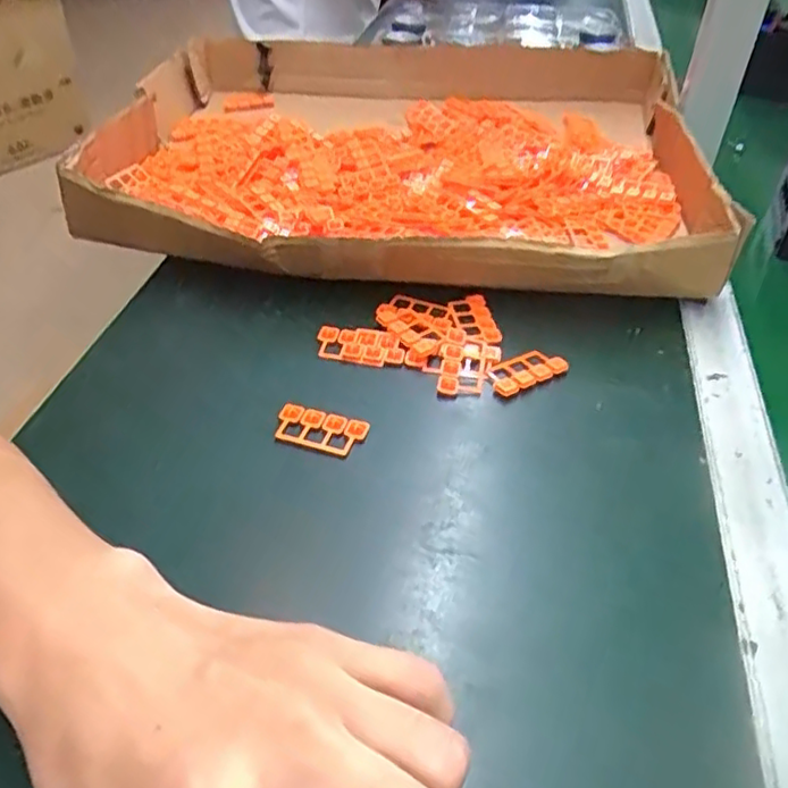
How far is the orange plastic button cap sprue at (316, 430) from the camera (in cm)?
41.6
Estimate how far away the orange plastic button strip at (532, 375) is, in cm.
45.9
